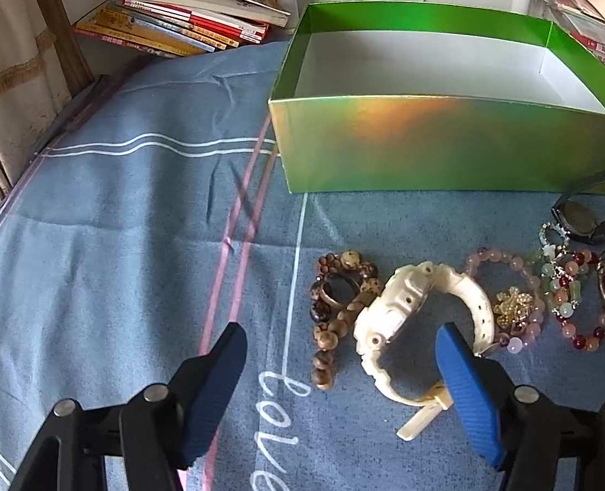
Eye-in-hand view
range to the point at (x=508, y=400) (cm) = 6.5
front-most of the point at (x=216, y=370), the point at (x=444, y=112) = point at (x=216, y=370)
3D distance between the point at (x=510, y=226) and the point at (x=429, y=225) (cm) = 5.5
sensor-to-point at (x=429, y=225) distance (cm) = 19.3
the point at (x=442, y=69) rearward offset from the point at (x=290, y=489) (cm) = 17.2
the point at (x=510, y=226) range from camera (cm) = 18.3
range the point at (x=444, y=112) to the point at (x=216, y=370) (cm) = 15.9
